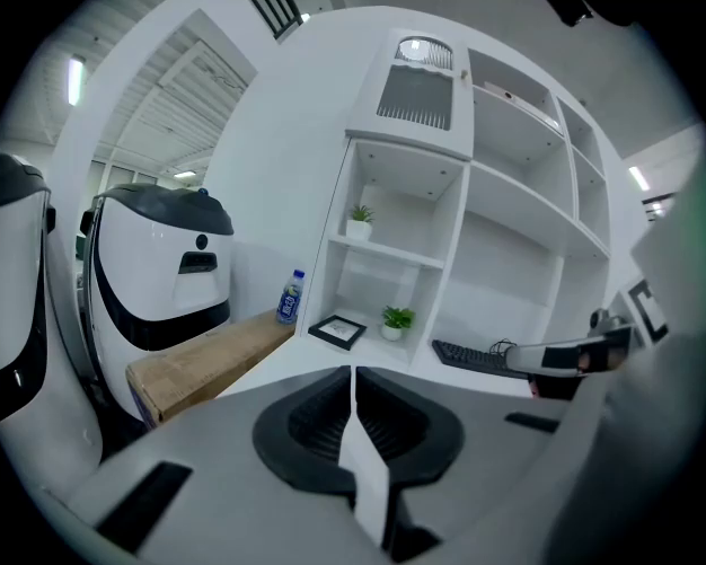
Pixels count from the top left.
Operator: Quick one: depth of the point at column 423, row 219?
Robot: Depth: 54.1 centimetres.
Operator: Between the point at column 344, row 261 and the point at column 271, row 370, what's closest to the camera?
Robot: The point at column 271, row 370, it seems.
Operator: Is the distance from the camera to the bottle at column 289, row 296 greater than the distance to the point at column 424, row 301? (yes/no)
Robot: Yes.
